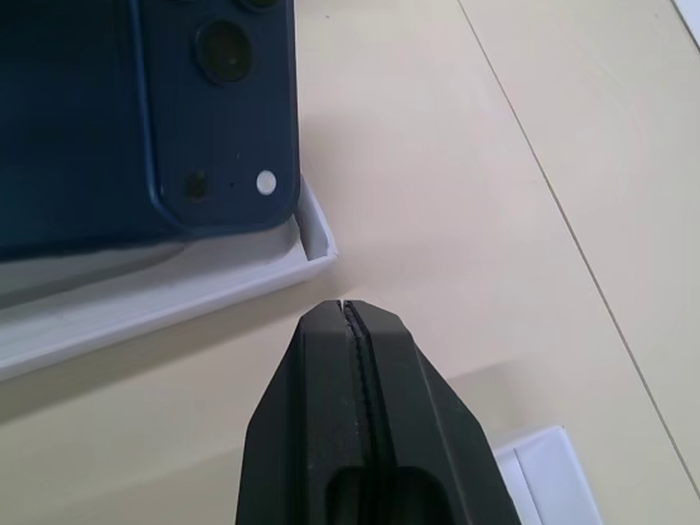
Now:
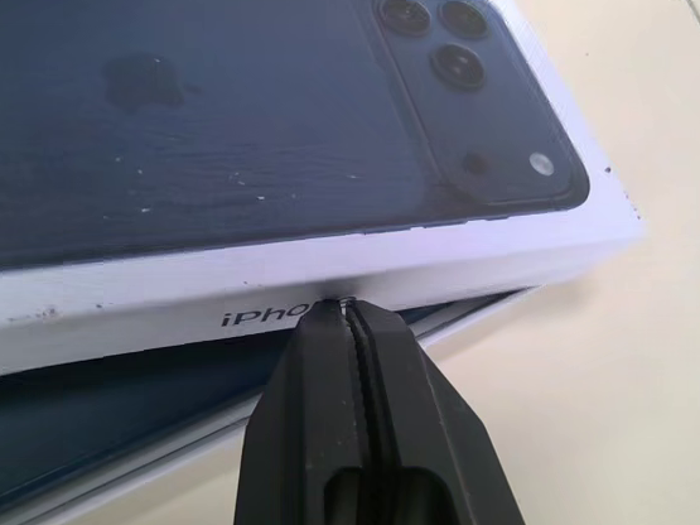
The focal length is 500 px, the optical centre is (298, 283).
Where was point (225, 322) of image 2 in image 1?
out of view
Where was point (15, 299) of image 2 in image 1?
out of view
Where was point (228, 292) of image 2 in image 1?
out of view
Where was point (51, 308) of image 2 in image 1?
out of view
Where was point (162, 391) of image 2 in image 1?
out of view
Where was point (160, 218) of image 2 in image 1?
out of view
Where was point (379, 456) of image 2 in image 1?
on the gripper
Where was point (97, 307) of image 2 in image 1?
out of view
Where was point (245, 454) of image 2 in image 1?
on the gripper
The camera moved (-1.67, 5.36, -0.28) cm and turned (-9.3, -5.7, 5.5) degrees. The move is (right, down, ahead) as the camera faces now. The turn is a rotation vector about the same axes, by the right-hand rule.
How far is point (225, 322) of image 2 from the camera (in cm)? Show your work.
Match in image 1: out of view, so can't triangulate
Depth by eye ~ 9.3 cm
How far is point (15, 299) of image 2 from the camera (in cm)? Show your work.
Match in image 1: out of view, so can't triangulate
Depth by eye ~ 7.3 cm
